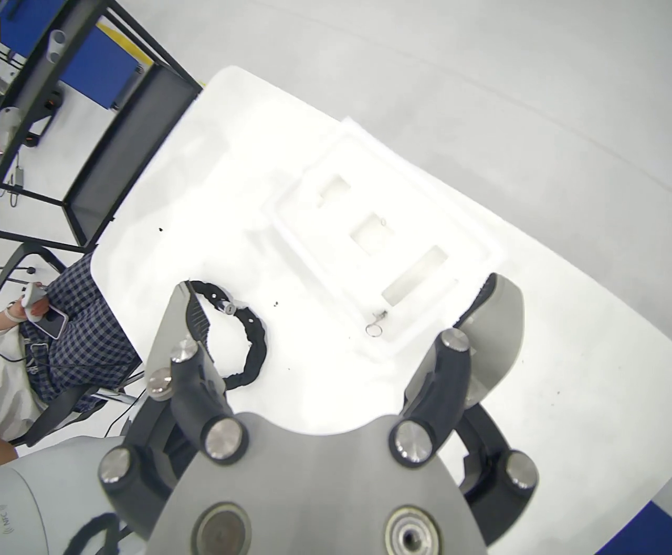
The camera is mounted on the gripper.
Distance of the surface at (x=120, y=268) from the lens?
A. 102.6 cm
B. 56.5 cm
Answer:
B.
Distance of the surface at (x=477, y=381) from the lens?
A. 7.3 cm
B. 0.7 cm
C. 3.3 cm
D. 1.5 cm
Answer:
A.
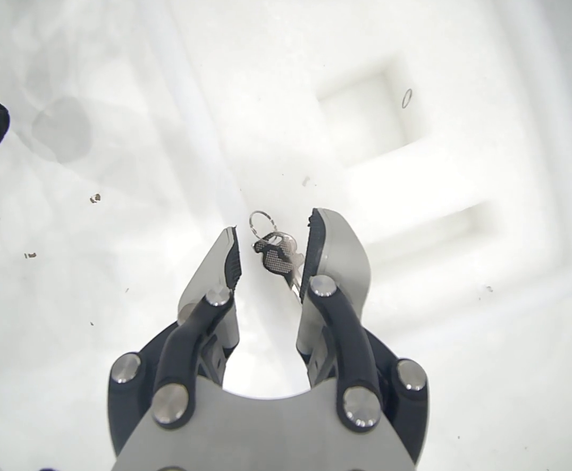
Distance of the surface at (x=469, y=104) from the lens?
A. 14.0 cm
B. 8.0 cm
Answer:
A.
Distance of the surface at (x=6, y=75) from the lens?
A. 17.1 cm
B. 11.6 cm
Answer:
A.
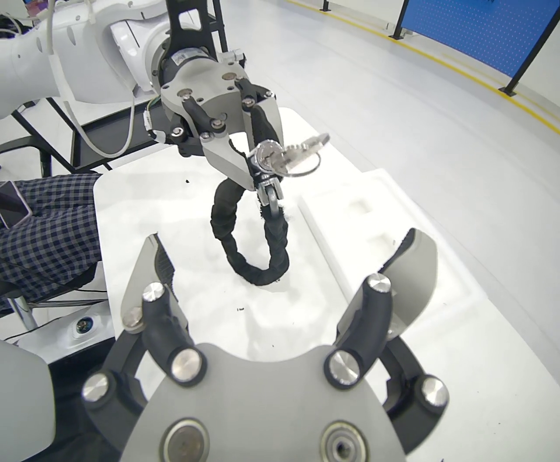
Distance of the surface at (x=209, y=267) from the lens?
A. 66.0 cm
B. 109.1 cm
C. 40.0 cm
Answer:
C.
Distance of the surface at (x=387, y=180) from the lens?
A. 43.4 cm
B. 4.3 cm
C. 20.1 cm
D. 9.3 cm
Answer:
A.
